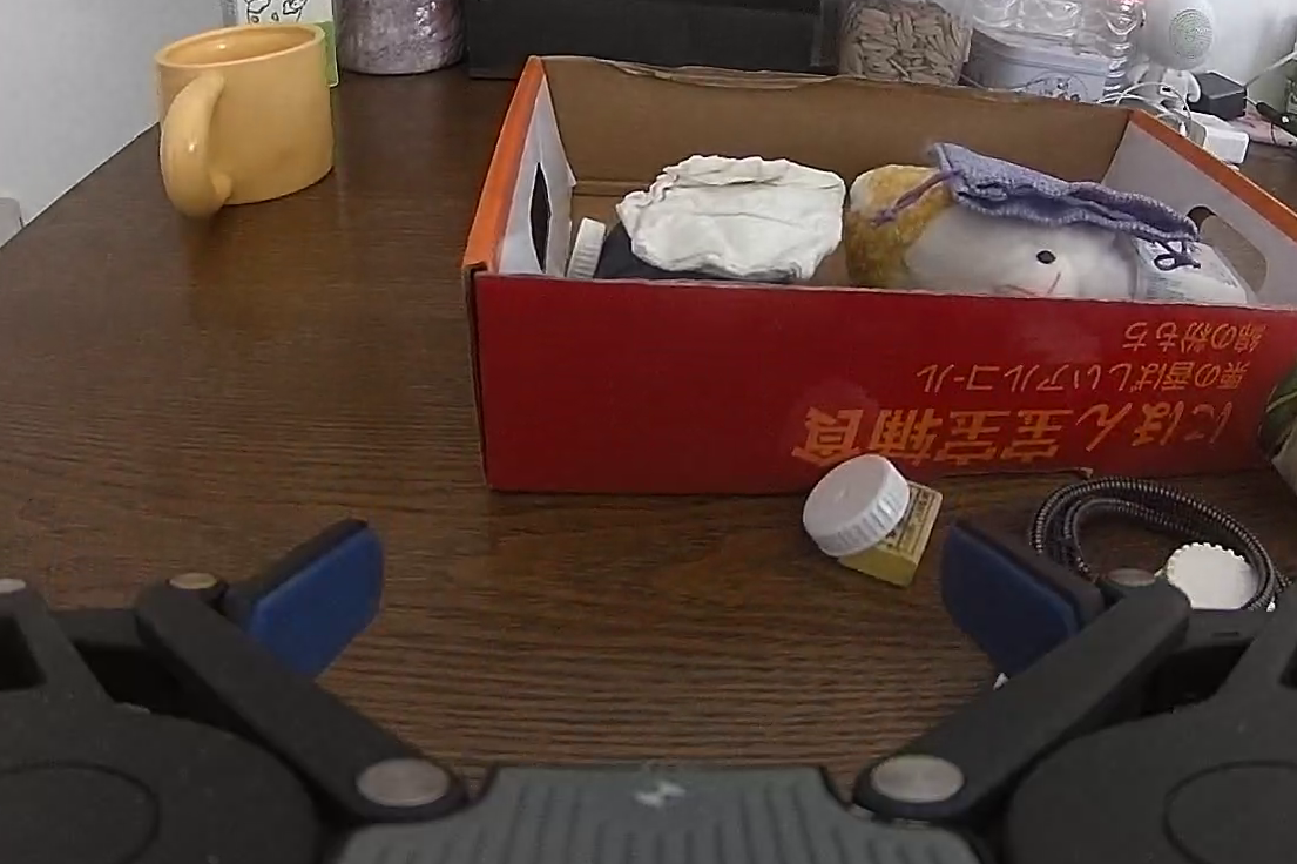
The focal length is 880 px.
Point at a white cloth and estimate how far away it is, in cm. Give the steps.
Pixel: (756, 218)
Edge pixels: (619, 204), (841, 225)
Apparent span = √((841 − 619)² + (225 − 204)²) = 223 px
Actual span ≈ 7.9 cm
Depth = focal length × actual span ÷ apparent span = 880 × 7.9 ÷ 223 = 31.2 cm
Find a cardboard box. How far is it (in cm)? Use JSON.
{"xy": [599, 382], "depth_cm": 22.0}
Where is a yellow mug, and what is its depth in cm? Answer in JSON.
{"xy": [247, 133], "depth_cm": 38.7}
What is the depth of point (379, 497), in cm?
23.8
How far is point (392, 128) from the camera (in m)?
0.515
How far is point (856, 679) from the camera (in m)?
0.194
